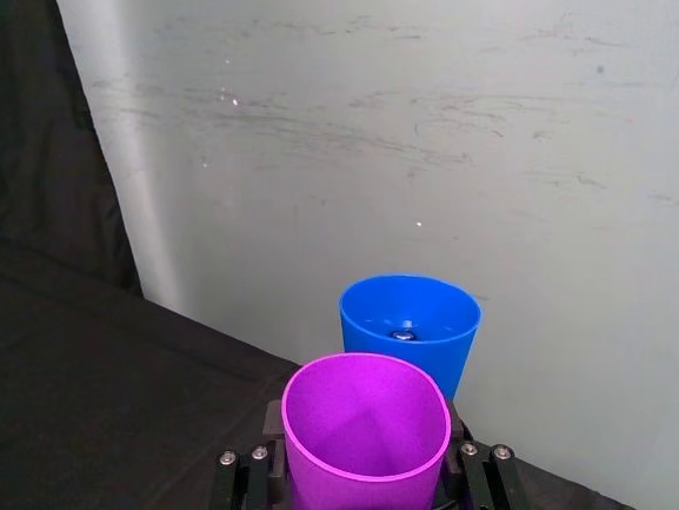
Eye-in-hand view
### Estimate how far from the lens the purple cup seen at 363,435 is.
about 157 millimeters

### Answer this for the image: the point at 164,482 closer to the camera than the blue cup seen at 410,326? Answer yes or no.
no

### Give an estimate of the distance between the purple cup seen at 363,435 and the blue cup seen at 410,326.
about 90 millimeters

### Need the farther of the point at 281,362 and the point at 120,504 from the camera.
the point at 281,362

### I want the depth gap: how far behind the point at 33,395 is the point at 160,105?
about 425 millimeters

### Can you tell how far the point at 370,101 is from the camera?
about 621 millimeters

### In this picture, how far from the camera is the point at 15,250?
about 668 millimeters

